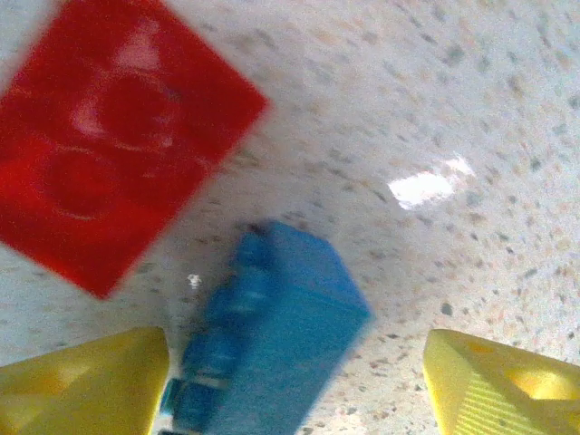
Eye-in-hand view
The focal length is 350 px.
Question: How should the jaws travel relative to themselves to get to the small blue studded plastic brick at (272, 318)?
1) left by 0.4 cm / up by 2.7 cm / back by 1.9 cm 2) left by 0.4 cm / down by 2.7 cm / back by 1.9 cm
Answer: 1

